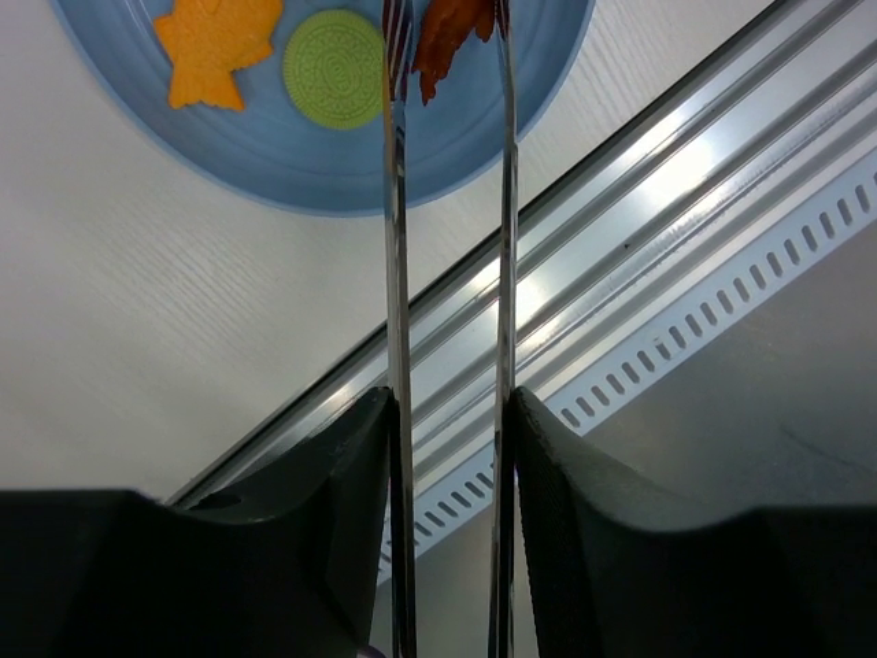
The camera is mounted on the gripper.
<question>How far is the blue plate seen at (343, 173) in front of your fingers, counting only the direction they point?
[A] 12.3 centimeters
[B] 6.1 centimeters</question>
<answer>[A] 12.3 centimeters</answer>
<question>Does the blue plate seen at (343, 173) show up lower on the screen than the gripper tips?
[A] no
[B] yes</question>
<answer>[A] no</answer>
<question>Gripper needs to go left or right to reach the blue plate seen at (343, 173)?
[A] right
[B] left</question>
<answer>[B] left</answer>
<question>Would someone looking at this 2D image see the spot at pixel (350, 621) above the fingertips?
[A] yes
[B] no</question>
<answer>[B] no</answer>
